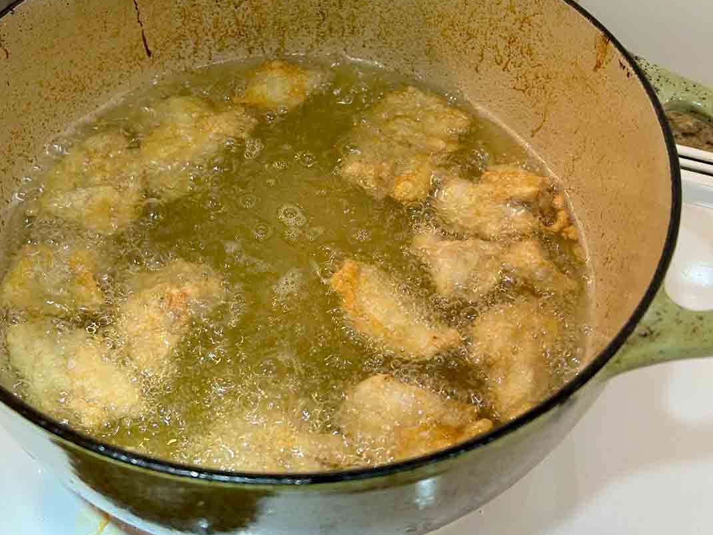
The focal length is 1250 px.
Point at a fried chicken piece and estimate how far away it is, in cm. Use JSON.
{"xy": [269, 447], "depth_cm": 47.3}
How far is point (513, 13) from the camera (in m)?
0.567
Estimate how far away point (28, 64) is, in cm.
55.9
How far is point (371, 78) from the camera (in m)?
0.619
